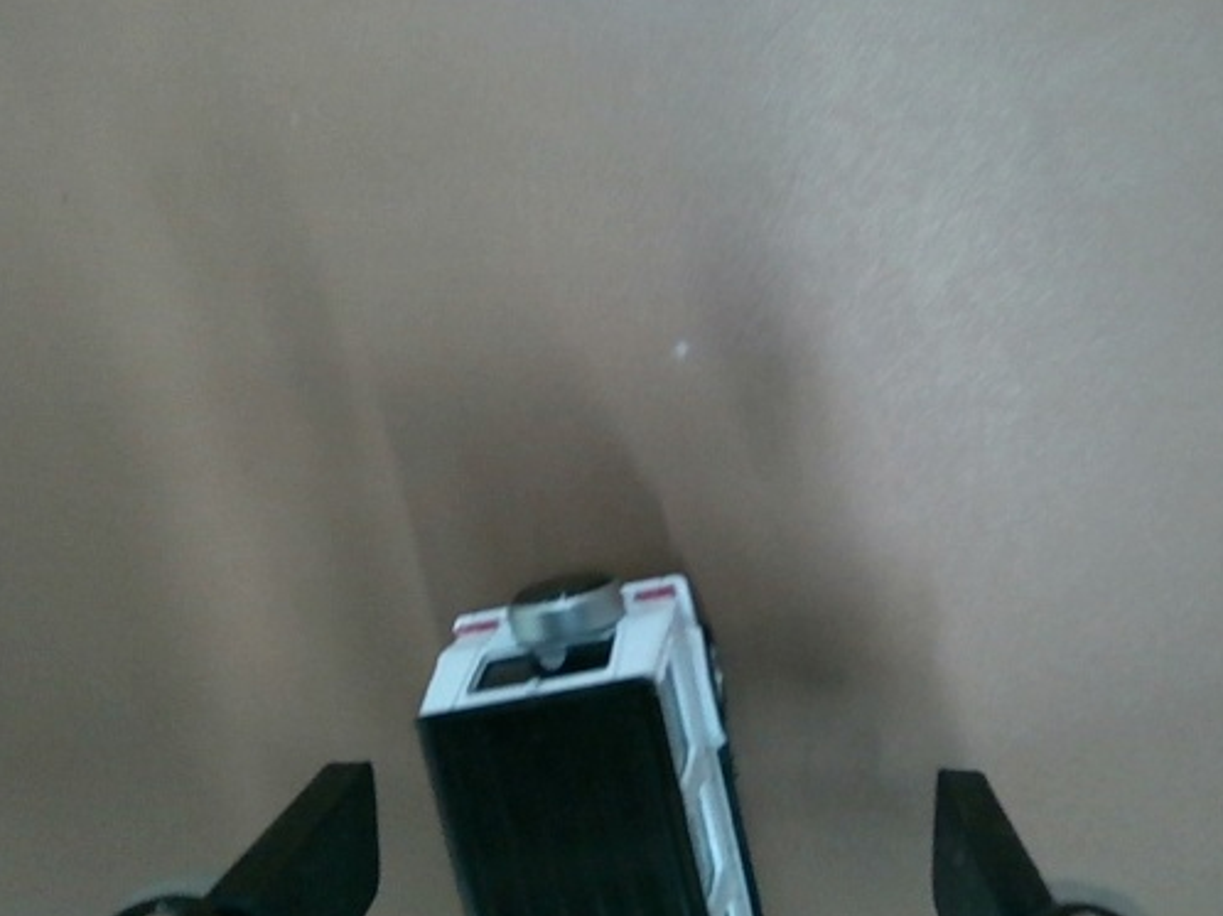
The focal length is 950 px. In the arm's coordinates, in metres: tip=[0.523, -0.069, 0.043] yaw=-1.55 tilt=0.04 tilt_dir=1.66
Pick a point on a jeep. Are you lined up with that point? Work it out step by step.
Jeep: pixel (590, 804)
Going straight down, the gripper lands at: (666, 790)
Error right in the picture ~ -0.014 m
Error up in the picture ~ -0.003 m
Picture right, in the arm's axes = (cos(yaw), sin(yaw)) = (cos(-1.55), sin(-1.55)) = (0.021, -1.000)
Picture up, in the arm's axes = (-sin(yaw), cos(yaw)) = (1.000, 0.021)
Move = error right * picture right + error up * picture up = -0.014 * (0.021, -1.000) + (-0.003) * (1.000, 0.021) = (-0.003, 0.014) m
New position = tip + move = (0.523, -0.069) + (-0.003, 0.014) = (0.520, -0.055) m
Length of the move = sqrt((-0.003)**2 + 0.014**2) = 0.014 m
Lined up (within 0.02 m)? 0.014 < 0.02, so yes
